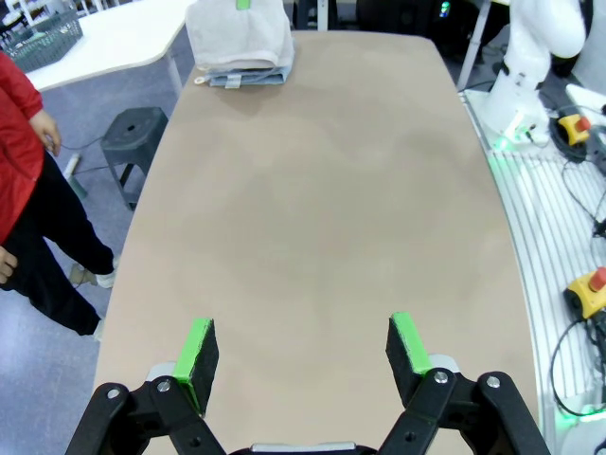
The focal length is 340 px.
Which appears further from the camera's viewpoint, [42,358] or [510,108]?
[42,358]

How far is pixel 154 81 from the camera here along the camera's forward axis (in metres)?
2.196

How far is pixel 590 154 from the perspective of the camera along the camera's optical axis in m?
0.749

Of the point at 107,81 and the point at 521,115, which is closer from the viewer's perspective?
the point at 521,115

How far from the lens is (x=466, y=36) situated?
91.23 inches

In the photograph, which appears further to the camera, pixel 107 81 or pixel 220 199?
pixel 107 81

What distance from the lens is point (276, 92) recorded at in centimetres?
64.8

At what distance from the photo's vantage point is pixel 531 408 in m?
0.337

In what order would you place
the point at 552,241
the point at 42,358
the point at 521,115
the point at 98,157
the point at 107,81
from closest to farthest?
1. the point at 552,241
2. the point at 521,115
3. the point at 42,358
4. the point at 98,157
5. the point at 107,81

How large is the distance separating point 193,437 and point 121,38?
1.201 m

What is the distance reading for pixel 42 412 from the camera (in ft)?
3.517

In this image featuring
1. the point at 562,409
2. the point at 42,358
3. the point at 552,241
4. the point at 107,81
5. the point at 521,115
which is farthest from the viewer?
the point at 107,81

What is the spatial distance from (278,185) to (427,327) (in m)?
0.299

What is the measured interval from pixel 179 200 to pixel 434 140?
0.448 meters

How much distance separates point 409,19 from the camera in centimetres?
153.9

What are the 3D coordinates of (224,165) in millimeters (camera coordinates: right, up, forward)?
(-129, 113, 551)

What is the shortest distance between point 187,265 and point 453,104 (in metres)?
0.584

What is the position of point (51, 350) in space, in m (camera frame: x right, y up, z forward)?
(-1.163, -0.538, 1.225)

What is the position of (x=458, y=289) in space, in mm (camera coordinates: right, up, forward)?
(211, -75, 430)

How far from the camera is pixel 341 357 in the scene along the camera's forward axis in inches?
15.45

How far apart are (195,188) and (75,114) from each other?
233.9 centimetres

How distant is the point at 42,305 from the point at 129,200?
2.754 ft

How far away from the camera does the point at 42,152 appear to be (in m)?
0.680
